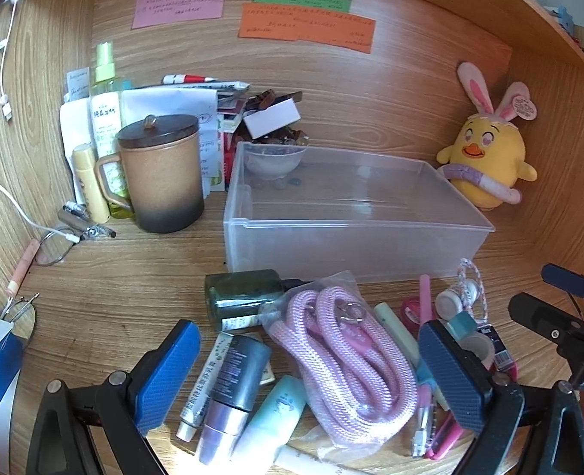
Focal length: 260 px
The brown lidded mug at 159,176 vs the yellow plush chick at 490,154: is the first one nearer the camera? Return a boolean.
True
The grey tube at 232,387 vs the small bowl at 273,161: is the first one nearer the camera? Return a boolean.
True
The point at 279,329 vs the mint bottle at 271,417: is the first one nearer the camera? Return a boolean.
False
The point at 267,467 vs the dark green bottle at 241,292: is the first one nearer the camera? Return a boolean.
True
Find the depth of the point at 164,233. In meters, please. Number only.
0.270
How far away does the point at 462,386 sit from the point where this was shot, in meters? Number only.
0.062
